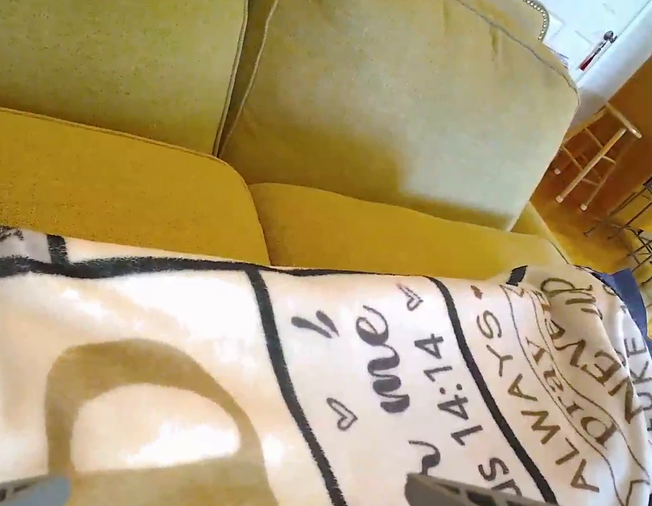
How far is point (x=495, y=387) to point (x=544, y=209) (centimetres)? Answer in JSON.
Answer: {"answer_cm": 321.7}
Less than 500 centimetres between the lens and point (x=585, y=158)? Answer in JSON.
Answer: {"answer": true}
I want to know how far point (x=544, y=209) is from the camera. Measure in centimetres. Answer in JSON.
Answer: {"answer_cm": 338.2}
